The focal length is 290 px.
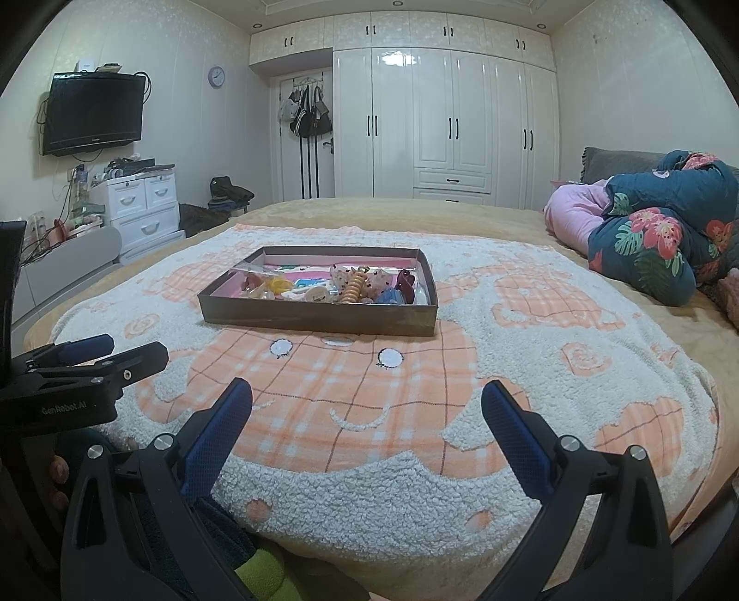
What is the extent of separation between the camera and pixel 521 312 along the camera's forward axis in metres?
0.35

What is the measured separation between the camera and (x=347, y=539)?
0.423 feet

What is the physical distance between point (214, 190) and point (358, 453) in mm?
2716

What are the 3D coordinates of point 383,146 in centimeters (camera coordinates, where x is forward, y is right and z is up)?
(249.4, 16.4, 155.9)

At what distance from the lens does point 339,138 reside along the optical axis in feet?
8.25

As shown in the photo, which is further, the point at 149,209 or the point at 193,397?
the point at 149,209

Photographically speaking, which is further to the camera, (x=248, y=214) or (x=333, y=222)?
(x=248, y=214)

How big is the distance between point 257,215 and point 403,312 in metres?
1.07

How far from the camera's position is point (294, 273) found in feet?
1.60

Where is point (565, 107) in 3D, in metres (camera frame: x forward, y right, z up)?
(1.802, 2.002, 1.983)

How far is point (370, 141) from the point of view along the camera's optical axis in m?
2.49

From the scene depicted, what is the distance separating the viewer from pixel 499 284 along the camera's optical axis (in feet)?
1.46

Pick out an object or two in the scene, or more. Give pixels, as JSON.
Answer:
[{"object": "orange spiral tie", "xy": [354, 287]}, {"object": "wall TV", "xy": [93, 113]}]

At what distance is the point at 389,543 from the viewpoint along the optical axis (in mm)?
126

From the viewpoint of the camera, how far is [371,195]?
273.4 centimetres

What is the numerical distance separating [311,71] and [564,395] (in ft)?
12.64

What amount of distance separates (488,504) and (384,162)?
2.88 m

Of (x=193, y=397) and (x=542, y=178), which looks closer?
(x=193, y=397)
